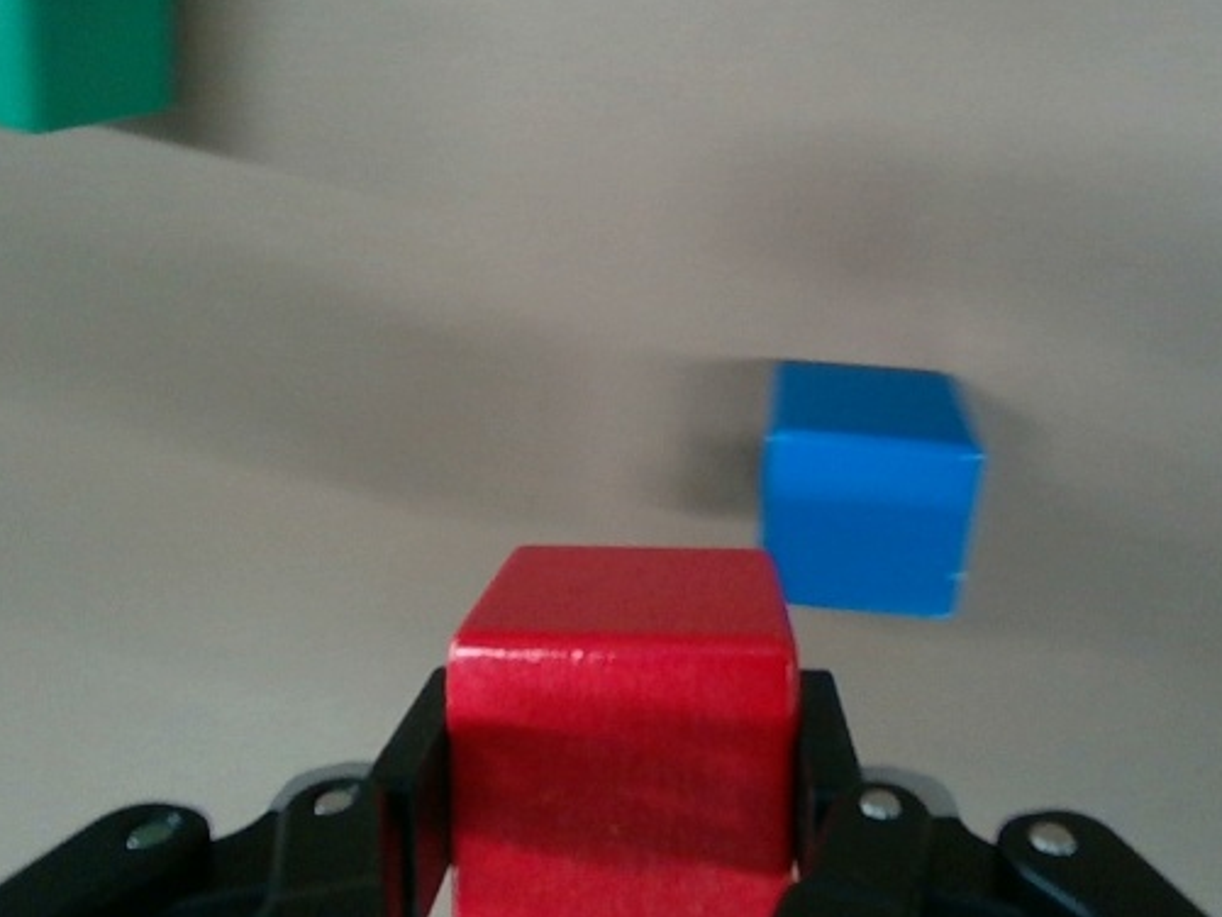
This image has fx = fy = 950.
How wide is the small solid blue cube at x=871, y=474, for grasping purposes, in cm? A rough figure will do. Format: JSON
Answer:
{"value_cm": 5}
